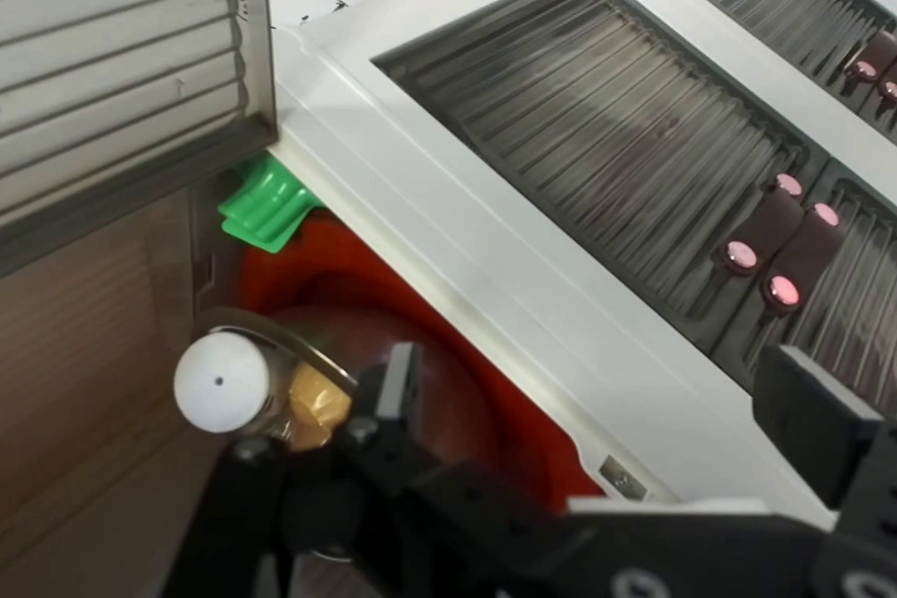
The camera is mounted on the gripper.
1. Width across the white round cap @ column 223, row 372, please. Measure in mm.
roughly 45 millimetres
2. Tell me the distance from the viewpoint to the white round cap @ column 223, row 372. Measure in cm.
roughly 27.7 centimetres
